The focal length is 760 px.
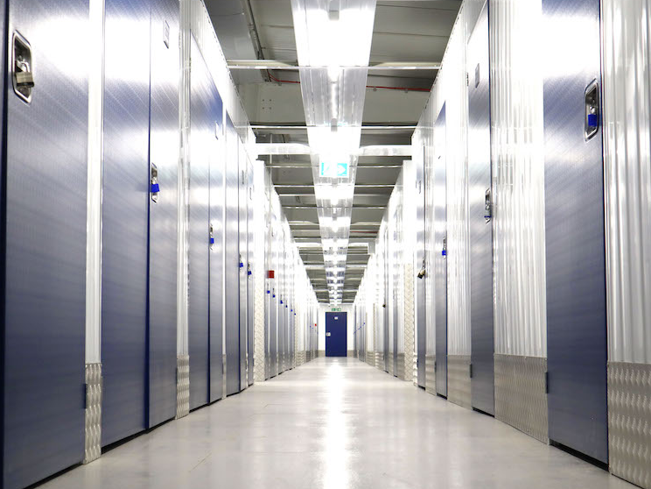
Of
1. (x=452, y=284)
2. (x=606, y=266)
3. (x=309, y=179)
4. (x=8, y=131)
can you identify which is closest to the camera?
(x=8, y=131)

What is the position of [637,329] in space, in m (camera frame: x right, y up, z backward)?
(1.31, -0.35, -3.18)

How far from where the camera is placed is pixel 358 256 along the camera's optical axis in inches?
1183

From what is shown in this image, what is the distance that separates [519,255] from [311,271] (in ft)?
103

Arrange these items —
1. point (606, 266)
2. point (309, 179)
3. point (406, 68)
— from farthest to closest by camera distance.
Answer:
point (309, 179), point (406, 68), point (606, 266)

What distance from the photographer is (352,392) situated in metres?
10.3

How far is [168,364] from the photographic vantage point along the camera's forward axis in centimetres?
596

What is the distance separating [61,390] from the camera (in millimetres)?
3561

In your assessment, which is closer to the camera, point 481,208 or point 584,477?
point 584,477

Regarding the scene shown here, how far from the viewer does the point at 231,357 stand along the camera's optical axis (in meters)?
9.71

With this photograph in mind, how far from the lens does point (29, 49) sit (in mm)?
3130

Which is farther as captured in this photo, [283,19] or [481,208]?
[283,19]

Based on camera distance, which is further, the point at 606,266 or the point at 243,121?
the point at 243,121

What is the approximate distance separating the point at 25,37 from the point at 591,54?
8.65 feet

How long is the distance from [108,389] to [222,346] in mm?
4562

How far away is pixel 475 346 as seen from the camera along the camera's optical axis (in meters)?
7.03

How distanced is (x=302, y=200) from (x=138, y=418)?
15.4 m

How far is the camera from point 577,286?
157 inches

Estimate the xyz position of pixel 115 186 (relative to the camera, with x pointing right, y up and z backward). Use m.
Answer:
(-1.25, 0.34, -4.50)

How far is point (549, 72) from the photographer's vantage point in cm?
452

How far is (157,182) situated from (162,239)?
0.45 metres

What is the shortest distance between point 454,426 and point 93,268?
294cm

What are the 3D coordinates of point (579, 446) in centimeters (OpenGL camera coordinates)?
(133, -105, -397)
